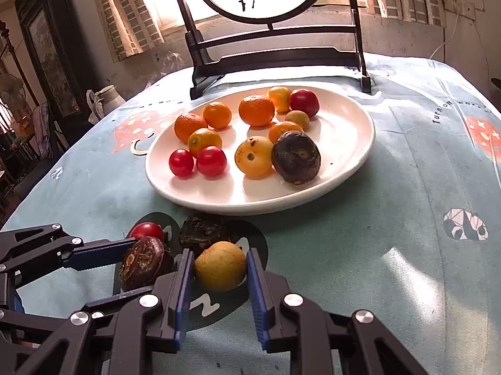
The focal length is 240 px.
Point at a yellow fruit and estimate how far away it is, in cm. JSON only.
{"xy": [221, 266], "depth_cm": 10.8}
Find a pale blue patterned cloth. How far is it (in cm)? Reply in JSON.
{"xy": [417, 214], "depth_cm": 14.4}
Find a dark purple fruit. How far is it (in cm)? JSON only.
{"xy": [144, 261], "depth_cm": 13.5}
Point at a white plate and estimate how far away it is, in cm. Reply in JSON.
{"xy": [352, 145], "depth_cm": 21.1}
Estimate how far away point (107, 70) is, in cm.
130.8
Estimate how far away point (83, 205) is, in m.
0.29
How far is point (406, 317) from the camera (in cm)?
10.0
